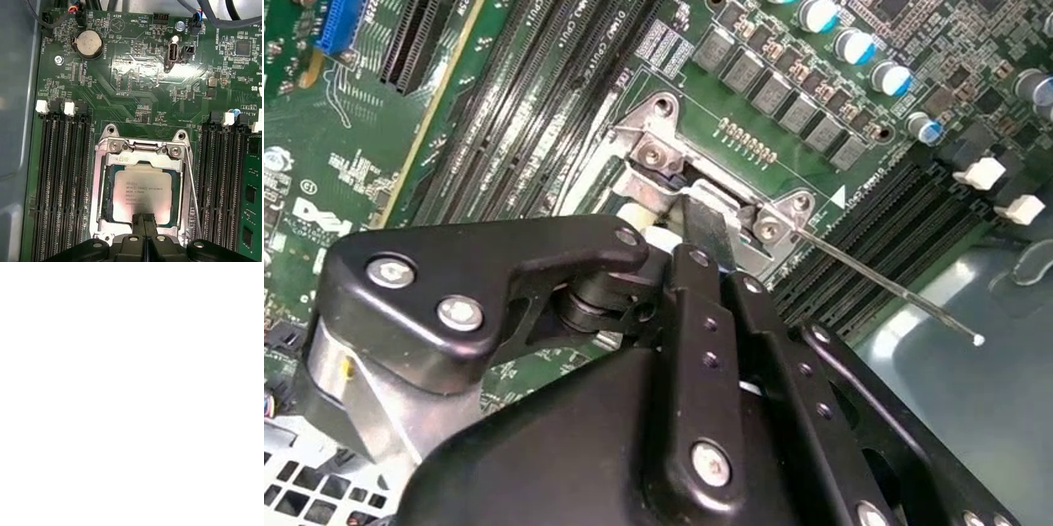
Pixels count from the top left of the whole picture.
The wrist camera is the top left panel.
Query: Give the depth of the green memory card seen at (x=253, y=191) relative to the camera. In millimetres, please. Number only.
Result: 149
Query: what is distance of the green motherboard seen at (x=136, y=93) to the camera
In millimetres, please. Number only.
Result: 172
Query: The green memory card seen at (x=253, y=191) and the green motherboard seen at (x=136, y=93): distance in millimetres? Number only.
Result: 110
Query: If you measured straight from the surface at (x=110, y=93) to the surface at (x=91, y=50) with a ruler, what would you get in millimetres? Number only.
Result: 35
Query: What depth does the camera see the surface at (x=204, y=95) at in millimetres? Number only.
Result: 172
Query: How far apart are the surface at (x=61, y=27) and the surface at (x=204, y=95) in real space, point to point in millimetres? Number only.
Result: 128
